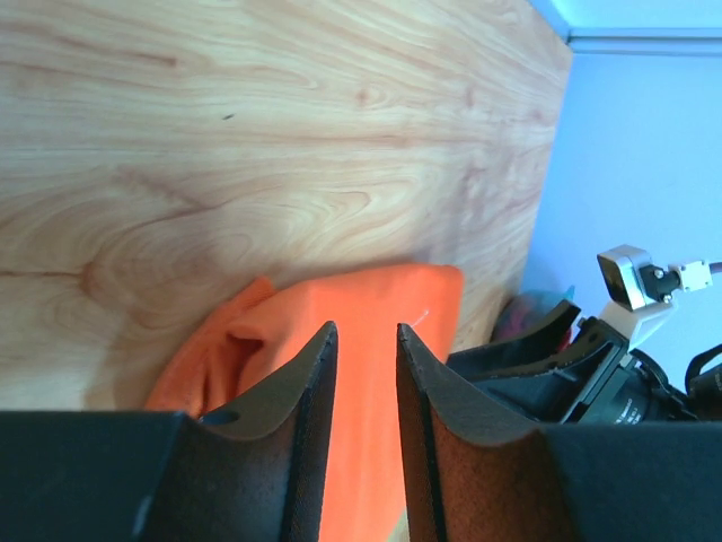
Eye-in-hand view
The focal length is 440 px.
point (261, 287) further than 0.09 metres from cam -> yep
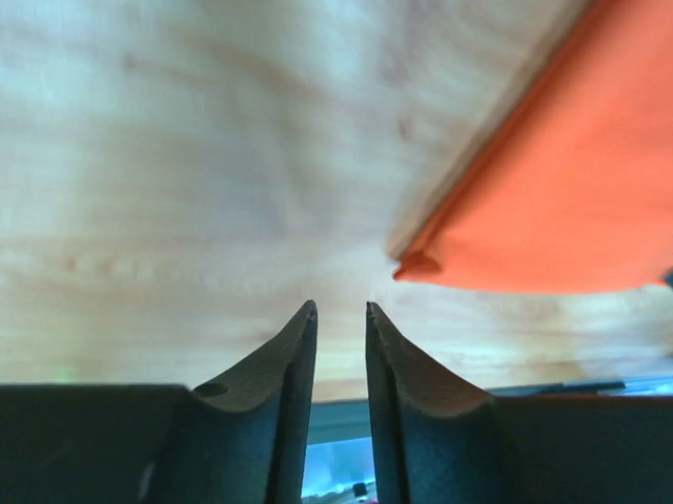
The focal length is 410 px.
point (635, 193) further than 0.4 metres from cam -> nope
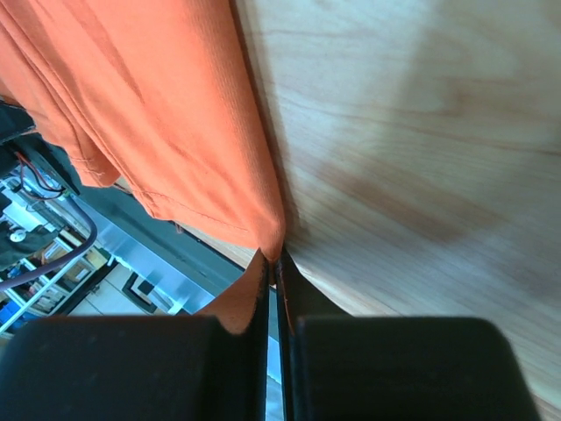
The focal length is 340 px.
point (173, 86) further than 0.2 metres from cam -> nope
